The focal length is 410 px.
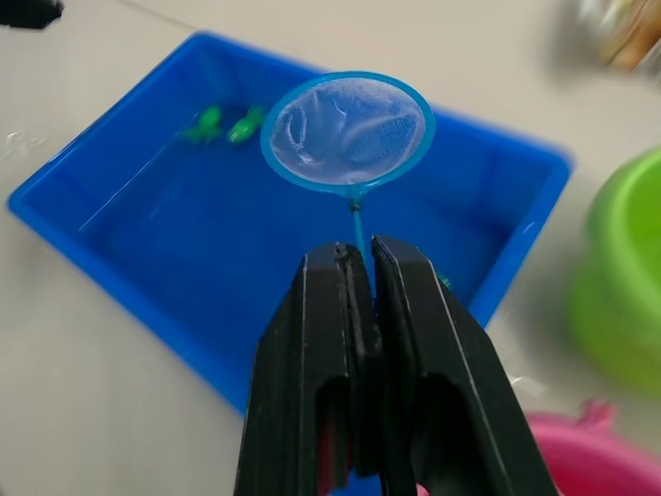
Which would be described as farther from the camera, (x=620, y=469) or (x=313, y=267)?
(x=620, y=469)

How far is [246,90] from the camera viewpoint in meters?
0.34

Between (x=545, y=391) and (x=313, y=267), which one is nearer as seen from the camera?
(x=313, y=267)

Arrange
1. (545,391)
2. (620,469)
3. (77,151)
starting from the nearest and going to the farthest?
(620,469), (545,391), (77,151)

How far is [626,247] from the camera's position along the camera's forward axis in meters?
0.16

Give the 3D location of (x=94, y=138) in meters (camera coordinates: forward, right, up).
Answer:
(0.299, -0.176, 0.079)

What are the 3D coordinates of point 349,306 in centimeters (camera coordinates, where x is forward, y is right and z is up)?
(6.7, 0.3, -1.0)

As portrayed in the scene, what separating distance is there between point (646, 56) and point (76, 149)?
17.30 inches

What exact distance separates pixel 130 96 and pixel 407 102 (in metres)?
0.24

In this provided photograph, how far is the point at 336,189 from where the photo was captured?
0.552 feet

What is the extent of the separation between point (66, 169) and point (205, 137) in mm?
109

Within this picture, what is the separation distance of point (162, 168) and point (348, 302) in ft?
1.04

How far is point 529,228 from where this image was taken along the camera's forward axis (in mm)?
193

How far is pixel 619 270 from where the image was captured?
15.9cm

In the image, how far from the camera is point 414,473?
6.2cm

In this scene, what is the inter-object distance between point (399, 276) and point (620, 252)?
0.451 ft

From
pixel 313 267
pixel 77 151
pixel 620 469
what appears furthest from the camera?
pixel 77 151

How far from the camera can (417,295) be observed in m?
0.07

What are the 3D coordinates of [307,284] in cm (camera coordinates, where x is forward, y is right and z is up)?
(6.8, -0.4, -0.7)

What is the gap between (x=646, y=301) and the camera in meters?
0.15

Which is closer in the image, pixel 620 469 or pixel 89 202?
pixel 620 469

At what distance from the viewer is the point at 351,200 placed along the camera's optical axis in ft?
0.58
